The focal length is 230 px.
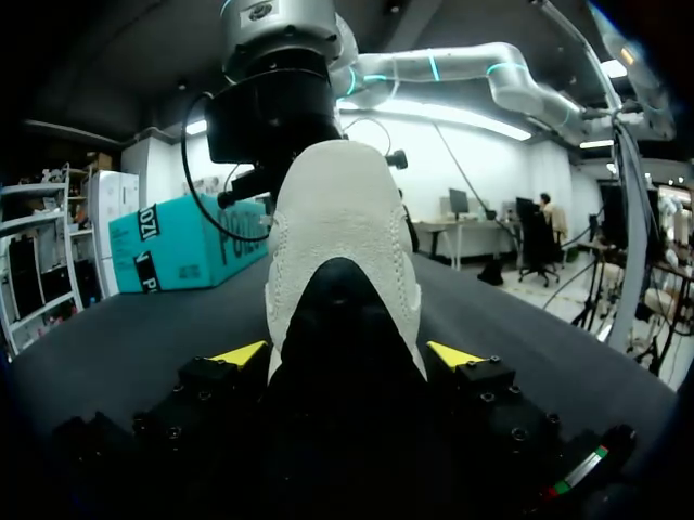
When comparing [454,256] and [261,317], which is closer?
[261,317]

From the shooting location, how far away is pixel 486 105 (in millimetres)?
2504

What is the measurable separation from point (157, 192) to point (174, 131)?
1.09 meters

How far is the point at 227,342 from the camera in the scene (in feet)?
0.55

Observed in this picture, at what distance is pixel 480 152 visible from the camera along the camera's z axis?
328.1 centimetres

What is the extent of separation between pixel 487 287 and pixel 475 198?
392.2 centimetres

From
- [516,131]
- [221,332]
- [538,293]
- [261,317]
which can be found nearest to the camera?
[221,332]

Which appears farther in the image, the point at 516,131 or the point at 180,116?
the point at 516,131

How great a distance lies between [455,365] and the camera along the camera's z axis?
0.07 m

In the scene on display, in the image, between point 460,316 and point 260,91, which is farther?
point 460,316

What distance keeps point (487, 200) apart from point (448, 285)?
4.13 metres

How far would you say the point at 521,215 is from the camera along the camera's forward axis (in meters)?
2.94

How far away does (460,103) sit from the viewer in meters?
2.51

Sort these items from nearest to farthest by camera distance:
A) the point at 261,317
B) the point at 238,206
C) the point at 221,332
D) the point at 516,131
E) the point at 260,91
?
the point at 260,91 < the point at 221,332 < the point at 261,317 < the point at 238,206 < the point at 516,131

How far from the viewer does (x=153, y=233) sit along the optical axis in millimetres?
293

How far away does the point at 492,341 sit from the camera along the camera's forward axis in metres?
0.14

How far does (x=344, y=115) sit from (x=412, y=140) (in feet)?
3.75

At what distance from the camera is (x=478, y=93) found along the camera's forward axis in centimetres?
239.3

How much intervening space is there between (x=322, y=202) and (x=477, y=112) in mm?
4010

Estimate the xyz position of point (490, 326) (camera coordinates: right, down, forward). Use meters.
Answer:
(0.120, 0.051, 0.162)

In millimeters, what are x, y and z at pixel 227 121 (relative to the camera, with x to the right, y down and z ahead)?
(-78, -93, 111)

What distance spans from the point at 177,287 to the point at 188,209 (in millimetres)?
138

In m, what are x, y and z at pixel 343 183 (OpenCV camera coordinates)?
(-0.002, -0.035, 0.094)
